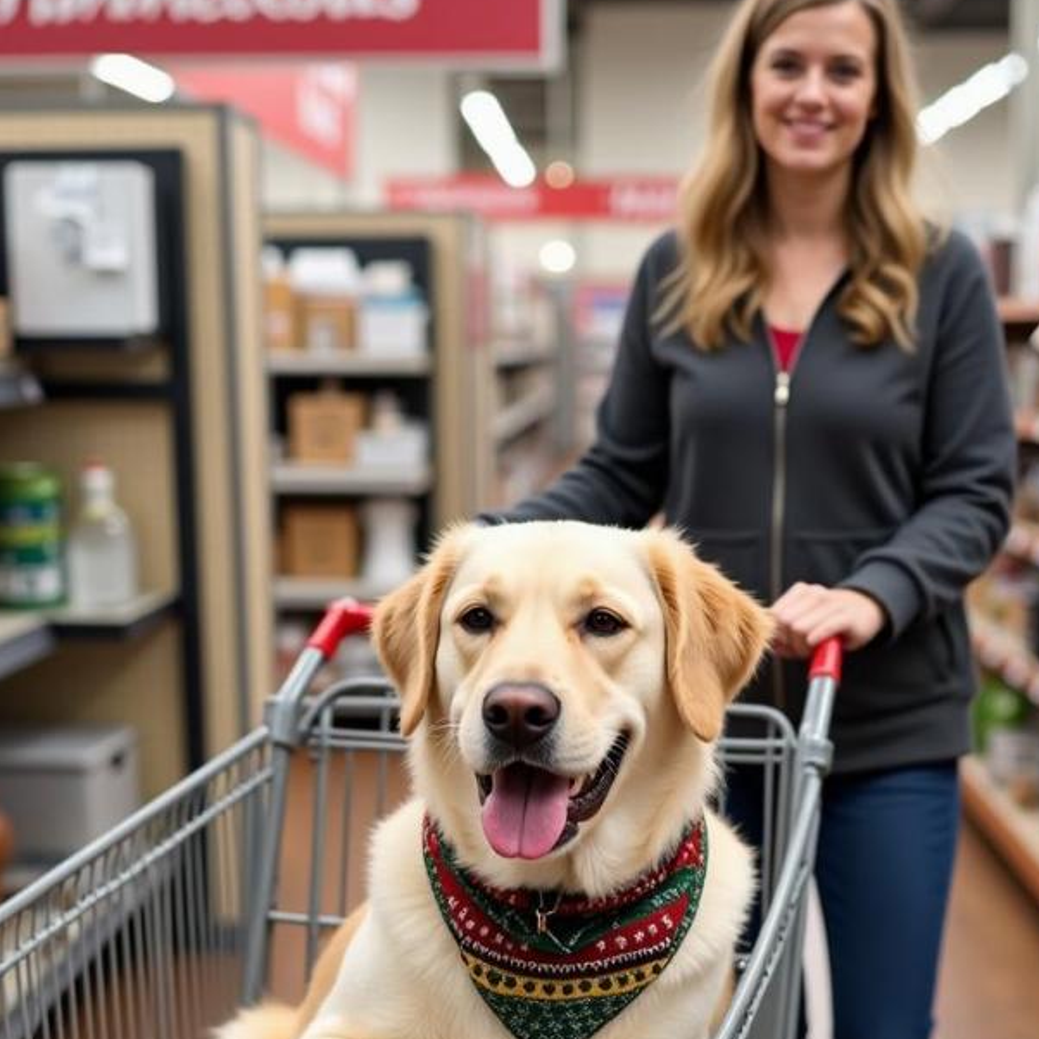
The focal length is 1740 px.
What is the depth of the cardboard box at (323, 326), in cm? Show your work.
Edge pixels: (296, 321), (358, 321)
Real size ~ 26.3 cm
Size in pixels = 358 - 296 = 62 px
Distance from the camera = focal length * real size / size in pixels = 1740 * 26.3 / 62 = 738.1 cm
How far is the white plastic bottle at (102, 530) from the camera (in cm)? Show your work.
Edge pixels: (97, 464), (103, 614)
Real size ~ 36.7 cm
Size in pixels = sqrt((103 - 97)**2 + (614 - 464)**2) = 150 px
Distance from the camera = focal length * real size / size in pixels = 1740 * 36.7 / 150 = 425.7 cm
